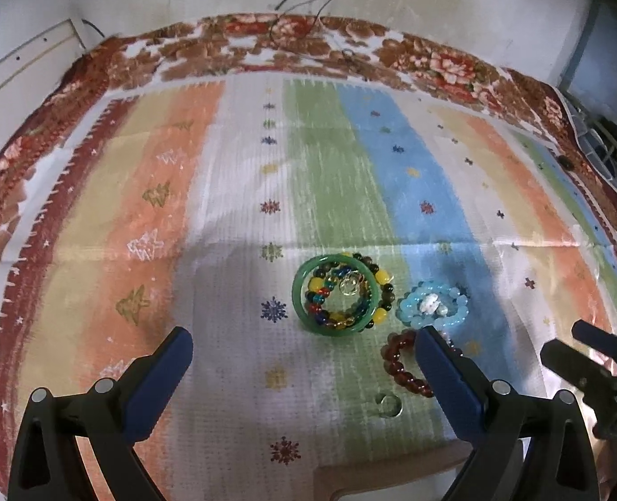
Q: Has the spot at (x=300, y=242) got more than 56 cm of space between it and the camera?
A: no
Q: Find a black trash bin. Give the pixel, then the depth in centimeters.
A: not in frame
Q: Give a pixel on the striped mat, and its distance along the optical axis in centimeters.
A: (x=522, y=210), 35.6 cm
